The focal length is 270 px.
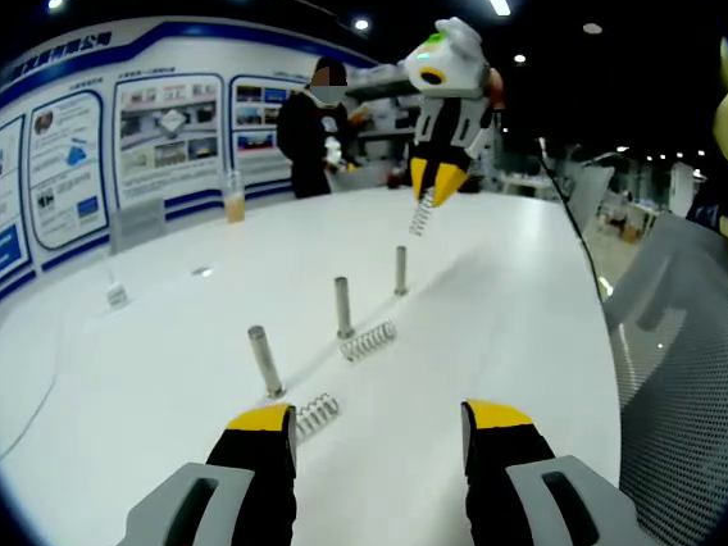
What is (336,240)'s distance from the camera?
558 mm

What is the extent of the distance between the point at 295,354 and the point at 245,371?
0.05 metres

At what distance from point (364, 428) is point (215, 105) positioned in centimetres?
238.5

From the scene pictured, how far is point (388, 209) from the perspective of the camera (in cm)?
89.1

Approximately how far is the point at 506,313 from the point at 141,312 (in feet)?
1.60

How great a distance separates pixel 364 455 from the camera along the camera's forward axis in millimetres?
136

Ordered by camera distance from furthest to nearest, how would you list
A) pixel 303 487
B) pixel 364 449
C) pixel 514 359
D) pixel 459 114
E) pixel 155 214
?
pixel 155 214 > pixel 459 114 > pixel 514 359 > pixel 364 449 > pixel 303 487

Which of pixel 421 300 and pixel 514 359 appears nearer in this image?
pixel 514 359

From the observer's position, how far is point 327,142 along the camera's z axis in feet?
4.68

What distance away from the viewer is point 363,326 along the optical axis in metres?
0.27

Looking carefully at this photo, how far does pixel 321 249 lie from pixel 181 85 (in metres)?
2.09

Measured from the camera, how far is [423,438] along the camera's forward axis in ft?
0.47

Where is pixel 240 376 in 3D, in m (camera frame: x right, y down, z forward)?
(-0.105, 0.086, 0.201)

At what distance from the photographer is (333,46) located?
2.29m

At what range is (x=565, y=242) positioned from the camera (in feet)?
1.71

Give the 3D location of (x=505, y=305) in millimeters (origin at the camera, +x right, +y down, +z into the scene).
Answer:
(166, 38, 287)

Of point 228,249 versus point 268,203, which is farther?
point 268,203

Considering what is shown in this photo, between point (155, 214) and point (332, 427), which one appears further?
point (155, 214)

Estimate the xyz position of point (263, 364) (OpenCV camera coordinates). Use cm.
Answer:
(-6.9, 6.2, 16.9)

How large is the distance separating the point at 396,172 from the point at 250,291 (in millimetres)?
2185

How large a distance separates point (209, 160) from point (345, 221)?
1737mm

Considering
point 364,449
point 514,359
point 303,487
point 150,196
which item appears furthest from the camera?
point 150,196

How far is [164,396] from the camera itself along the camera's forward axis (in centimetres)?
16.7
